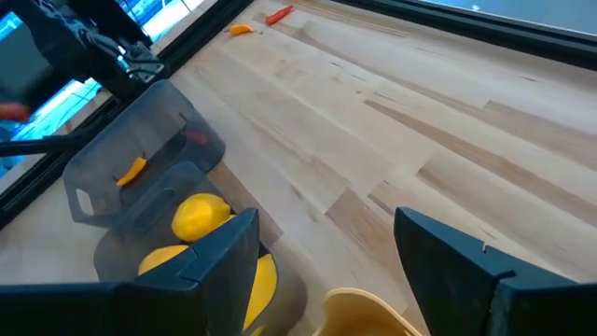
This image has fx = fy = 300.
Prompt: Along the viewing direction, how far away is the spot at 434,47, in cm?
Response: 37.8

Prompt: Depth comparison between the spot at 91,42 and the spot at 492,42: which is farther?
Response: spot at 91,42

Prompt: Which one is deeper in the image, the spot at 390,320 or the spot at 488,90?
Response: spot at 488,90

